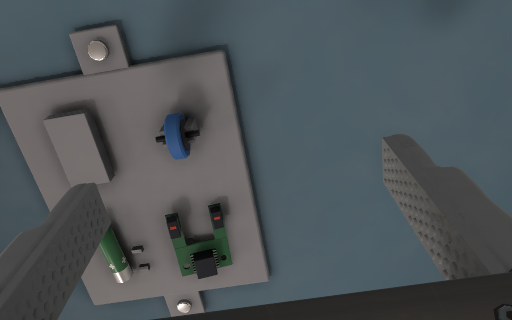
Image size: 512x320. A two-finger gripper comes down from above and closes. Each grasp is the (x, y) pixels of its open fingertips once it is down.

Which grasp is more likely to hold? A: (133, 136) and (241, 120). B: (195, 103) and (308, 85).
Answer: A

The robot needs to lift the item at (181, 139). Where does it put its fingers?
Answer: [[151, 131], [223, 126]]

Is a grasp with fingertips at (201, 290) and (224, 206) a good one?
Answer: No

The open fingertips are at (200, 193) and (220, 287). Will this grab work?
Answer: No

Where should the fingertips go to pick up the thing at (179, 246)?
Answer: [[156, 245], [235, 236]]

